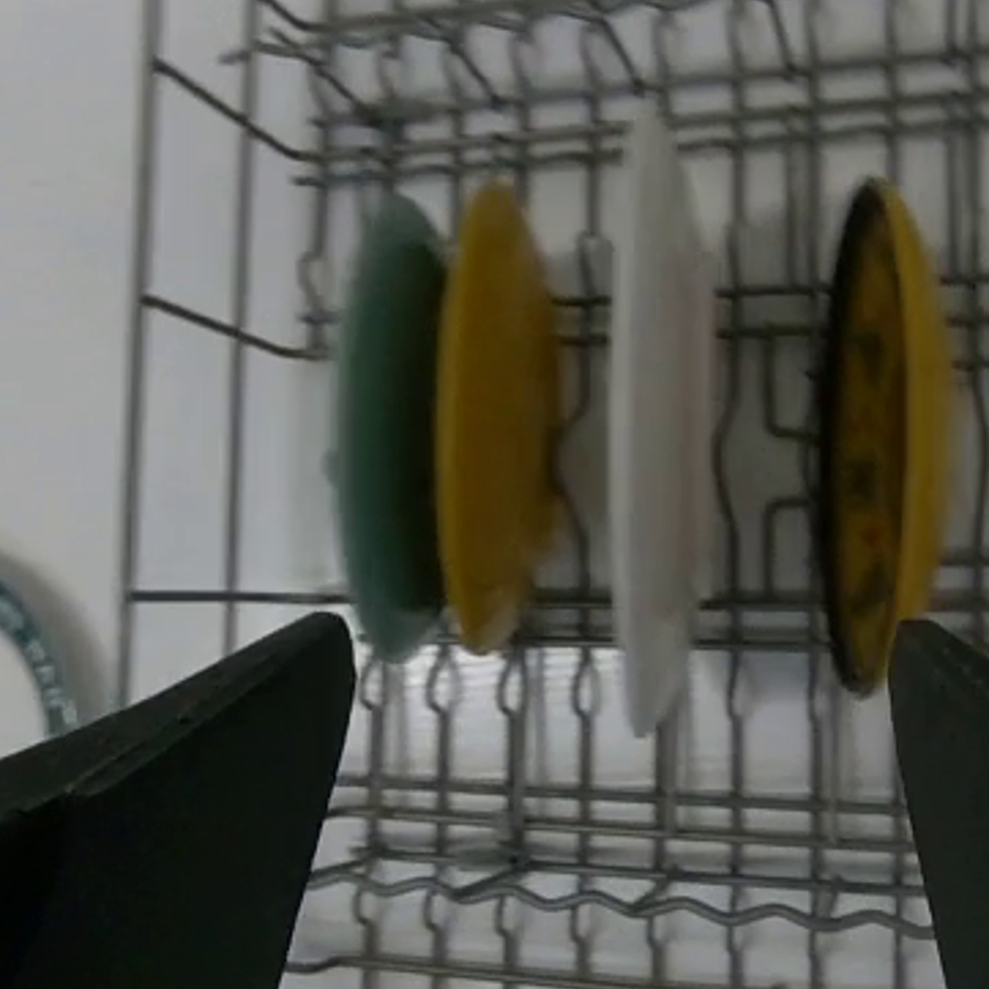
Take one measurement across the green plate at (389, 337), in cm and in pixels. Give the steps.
True size ~ 13.2 cm
Edge pixels: (389, 198), (389, 659)
Size in pixels = 659 - 198 = 461 px
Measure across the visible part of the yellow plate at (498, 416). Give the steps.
True size ~ 13.3 cm
Edge pixels: (497, 184), (497, 646)
Size in pixels = 646 - 184 = 462 px
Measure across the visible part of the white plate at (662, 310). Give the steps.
True size ~ 15.7 cm
Edge pixels: (662, 118), (662, 717)
Size in pixels = 717 - 118 = 599 px
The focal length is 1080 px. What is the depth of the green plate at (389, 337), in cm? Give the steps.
Distance from the camera = focal length * true size / size in pixels = 1080 * 13.2 / 461 = 30.9 cm
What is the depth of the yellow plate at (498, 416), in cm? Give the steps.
Distance from the camera = focal length * true size / size in pixels = 1080 * 13.3 / 462 = 31.1 cm
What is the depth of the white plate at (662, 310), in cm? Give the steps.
Distance from the camera = focal length * true size / size in pixels = 1080 * 15.7 / 599 = 28.3 cm
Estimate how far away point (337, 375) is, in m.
0.280
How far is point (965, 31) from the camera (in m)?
0.386
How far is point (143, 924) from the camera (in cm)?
9.2
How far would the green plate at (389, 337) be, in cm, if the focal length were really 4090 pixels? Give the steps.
Distance from the camera = focal length * true size / size in pixels = 4090 * 13.2 / 461 = 117.1 cm
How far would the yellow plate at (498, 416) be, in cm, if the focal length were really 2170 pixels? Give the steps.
Distance from the camera = focal length * true size / size in pixels = 2170 * 13.3 / 462 = 62.5 cm
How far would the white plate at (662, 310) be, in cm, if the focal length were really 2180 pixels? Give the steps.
Distance from the camera = focal length * true size / size in pixels = 2180 * 15.7 / 599 = 57.1 cm
